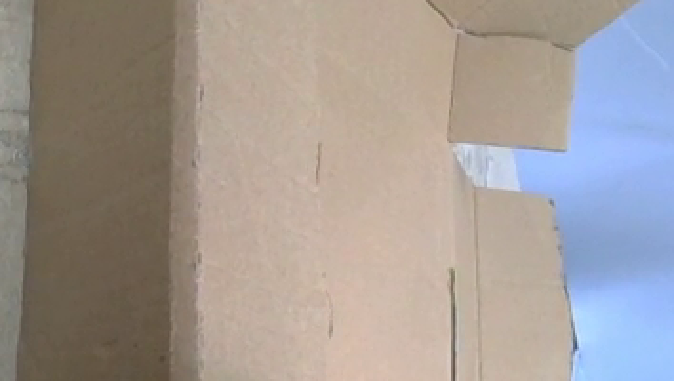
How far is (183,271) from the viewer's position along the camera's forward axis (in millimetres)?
133

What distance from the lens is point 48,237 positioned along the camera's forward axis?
165 millimetres

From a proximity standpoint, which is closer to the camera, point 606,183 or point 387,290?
point 387,290

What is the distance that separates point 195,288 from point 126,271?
17 mm

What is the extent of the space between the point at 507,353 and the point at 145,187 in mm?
333

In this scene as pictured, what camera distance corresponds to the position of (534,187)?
0.73m

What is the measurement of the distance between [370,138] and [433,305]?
8.7 cm

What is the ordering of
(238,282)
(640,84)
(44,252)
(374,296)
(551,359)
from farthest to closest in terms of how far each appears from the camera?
(640,84) > (551,359) > (374,296) > (44,252) > (238,282)

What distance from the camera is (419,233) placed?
372 mm

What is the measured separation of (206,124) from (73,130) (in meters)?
0.04

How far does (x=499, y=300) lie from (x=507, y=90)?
0.354 feet

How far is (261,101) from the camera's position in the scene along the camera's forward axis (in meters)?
0.16

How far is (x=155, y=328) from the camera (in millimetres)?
133

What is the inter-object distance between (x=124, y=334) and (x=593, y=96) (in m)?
0.61

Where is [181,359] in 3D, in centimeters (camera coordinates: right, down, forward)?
(-2.5, 2.7, 12.9)

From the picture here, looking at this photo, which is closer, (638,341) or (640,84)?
(640,84)

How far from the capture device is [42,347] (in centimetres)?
15.8

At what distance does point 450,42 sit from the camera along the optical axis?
42.4 centimetres

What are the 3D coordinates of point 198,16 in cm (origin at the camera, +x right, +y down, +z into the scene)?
(-2.5, -3.0, 14.7)

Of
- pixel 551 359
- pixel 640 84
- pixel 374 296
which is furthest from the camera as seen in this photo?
pixel 640 84

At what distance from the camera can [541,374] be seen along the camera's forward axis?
17.89 inches

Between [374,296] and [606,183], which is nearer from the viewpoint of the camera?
[374,296]

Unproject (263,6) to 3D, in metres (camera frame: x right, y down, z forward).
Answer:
(-0.015, -0.036, 0.167)
